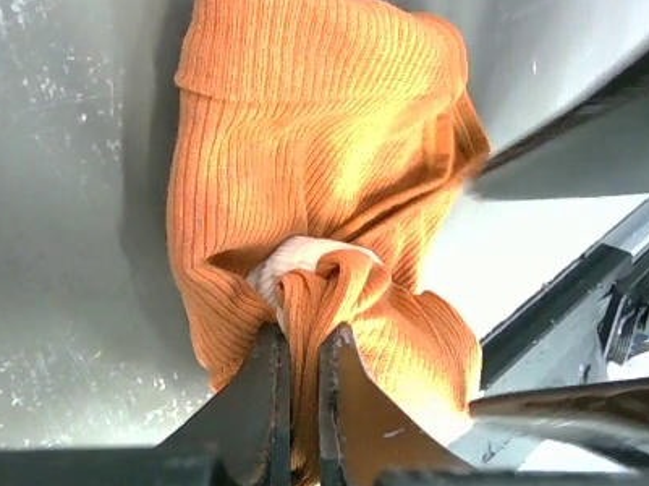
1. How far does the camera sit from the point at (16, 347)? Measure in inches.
It's 4.7 inches away.
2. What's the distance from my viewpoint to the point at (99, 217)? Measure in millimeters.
Maybe 120 millimeters.
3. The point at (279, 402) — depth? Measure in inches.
Around 3.8 inches.
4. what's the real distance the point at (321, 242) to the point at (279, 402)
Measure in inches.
I get 2.1 inches.
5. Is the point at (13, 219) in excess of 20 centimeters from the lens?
no
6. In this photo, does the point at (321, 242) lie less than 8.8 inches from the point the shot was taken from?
yes
